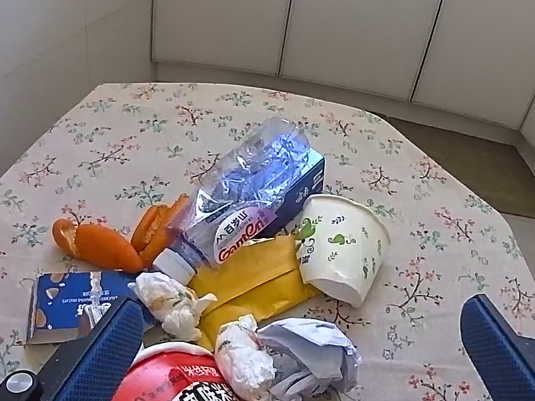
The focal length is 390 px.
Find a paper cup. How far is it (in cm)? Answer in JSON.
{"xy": [344, 243], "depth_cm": 31.1}
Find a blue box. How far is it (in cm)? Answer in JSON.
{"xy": [66, 306], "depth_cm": 24.2}
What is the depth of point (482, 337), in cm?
9.2
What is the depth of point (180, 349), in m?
0.198
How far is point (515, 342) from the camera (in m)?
0.080
